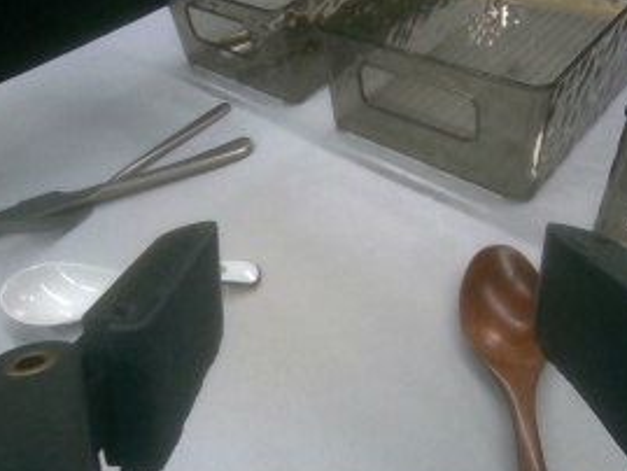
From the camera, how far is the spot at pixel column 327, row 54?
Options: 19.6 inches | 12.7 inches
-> 12.7 inches
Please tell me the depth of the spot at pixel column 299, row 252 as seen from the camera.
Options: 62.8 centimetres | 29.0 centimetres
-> 29.0 centimetres
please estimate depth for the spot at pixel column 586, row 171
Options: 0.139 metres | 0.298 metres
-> 0.298 metres
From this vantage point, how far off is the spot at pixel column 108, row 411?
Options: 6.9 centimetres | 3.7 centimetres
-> 6.9 centimetres
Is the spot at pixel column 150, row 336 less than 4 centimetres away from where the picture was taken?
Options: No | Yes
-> No
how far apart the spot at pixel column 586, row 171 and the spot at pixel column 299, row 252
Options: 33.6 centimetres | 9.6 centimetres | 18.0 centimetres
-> 18.0 centimetres
